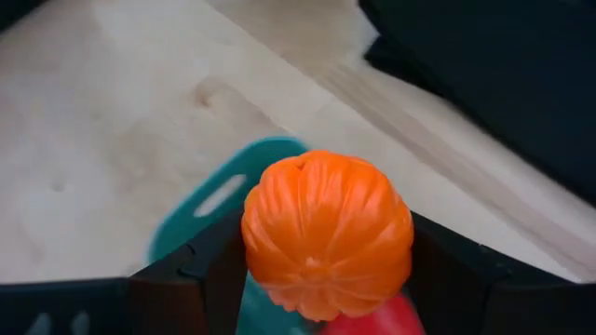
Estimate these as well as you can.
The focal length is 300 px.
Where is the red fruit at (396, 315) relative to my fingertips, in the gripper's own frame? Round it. Shift 0.03m to the right, 0.05m down and 0.01m forward.
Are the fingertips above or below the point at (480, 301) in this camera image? In the camera image, the fingertips are above the point at (480, 301).
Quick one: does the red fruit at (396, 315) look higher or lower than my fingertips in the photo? The red fruit at (396, 315) is lower in the photo.
